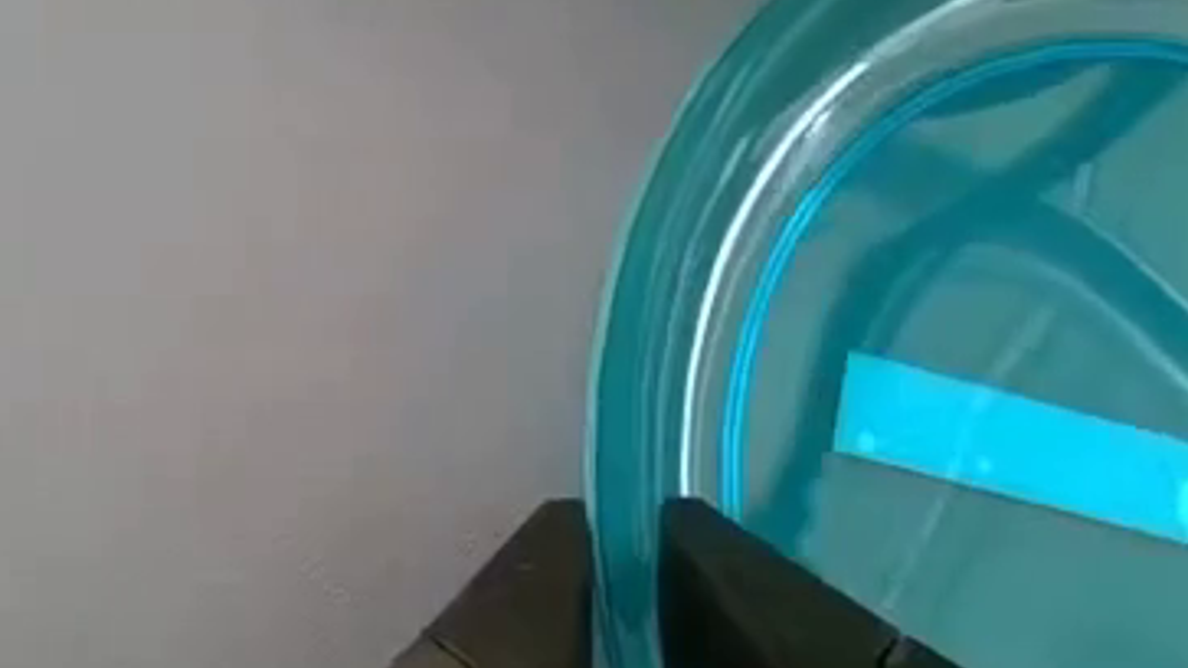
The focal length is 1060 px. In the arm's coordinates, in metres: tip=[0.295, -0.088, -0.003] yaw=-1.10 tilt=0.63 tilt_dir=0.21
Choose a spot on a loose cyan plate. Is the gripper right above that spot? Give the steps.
Loose cyan plate: at (1101, 427)
Where the gripper would land: (598, 561)
Offset right in the image ≈ 0.062 m
Offset up in the image ≈ 0.017 m
Image right, in the arm's axes = (cos(yaw), sin(yaw)) = (cos(-1.10), sin(-1.10)) = (0.454, -0.891)
Image up, in the arm's axes = (-sin(yaw), cos(yaw)) = (0.891, 0.454)
Move = offset right × image right + offset up × image up = 0.062 × (0.454, -0.891) + 0.017 × (0.891, 0.454) = (0.043, -0.048) m
New position = tip + move = (0.295, -0.088) + (0.043, -0.048) = (0.338, -0.136) m
Distance to move = √(0.043² + (-0.048)²) = 0.064 m
Lined up (within 0.02 m)? 0.064 ≥ 0.02, so no
